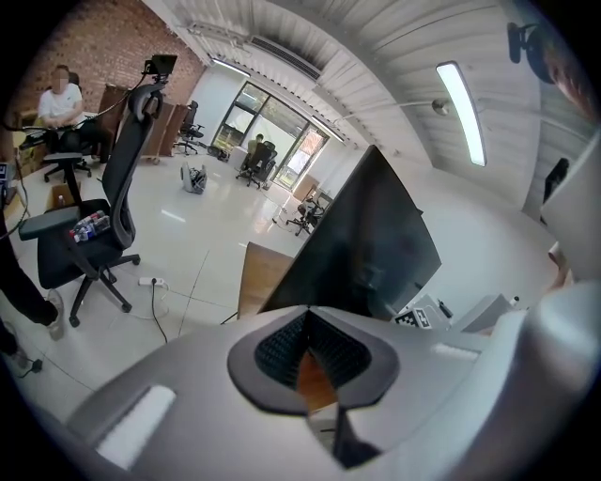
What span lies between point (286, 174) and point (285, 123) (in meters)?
1.775

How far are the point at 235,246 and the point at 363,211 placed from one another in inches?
60.42

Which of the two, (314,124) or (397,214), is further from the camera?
(314,124)

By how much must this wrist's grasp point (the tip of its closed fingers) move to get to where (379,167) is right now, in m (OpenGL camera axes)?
(0.091, 0.144, -0.048)

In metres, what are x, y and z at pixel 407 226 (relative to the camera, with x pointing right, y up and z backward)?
(0.191, 0.021, -0.225)

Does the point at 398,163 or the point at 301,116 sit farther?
the point at 301,116

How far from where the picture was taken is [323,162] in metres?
4.622

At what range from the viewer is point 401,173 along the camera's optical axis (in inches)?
96.45

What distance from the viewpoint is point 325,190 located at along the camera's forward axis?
4646mm

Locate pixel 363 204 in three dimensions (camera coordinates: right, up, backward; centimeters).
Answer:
(8.1, 4.5, -17.7)

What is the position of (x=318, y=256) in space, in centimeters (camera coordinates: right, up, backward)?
(2.3, -2.5, -19.6)

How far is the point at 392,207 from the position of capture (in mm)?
194

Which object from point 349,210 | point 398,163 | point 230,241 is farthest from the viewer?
point 398,163

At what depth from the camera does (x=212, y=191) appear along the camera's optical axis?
205.9 centimetres

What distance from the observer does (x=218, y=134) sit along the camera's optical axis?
11.901 feet

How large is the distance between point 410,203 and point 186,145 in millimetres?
4363

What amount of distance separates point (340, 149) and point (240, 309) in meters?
5.439

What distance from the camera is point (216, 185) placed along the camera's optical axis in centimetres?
227.7

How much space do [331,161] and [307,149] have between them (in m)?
0.975

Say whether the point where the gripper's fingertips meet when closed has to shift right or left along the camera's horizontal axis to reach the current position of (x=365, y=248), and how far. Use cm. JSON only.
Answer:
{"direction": "right", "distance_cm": 9.4}

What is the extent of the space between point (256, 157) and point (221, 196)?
4.532ft

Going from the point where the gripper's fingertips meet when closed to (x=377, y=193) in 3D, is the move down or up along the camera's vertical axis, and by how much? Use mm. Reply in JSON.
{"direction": "up", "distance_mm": 115}

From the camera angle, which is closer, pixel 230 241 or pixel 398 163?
pixel 230 241

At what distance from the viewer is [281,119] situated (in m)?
3.804

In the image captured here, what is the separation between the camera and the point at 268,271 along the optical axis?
51.0cm

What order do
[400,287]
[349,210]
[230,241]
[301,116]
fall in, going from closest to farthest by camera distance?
[349,210] < [400,287] < [230,241] < [301,116]

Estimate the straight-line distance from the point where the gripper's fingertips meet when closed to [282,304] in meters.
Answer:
0.134
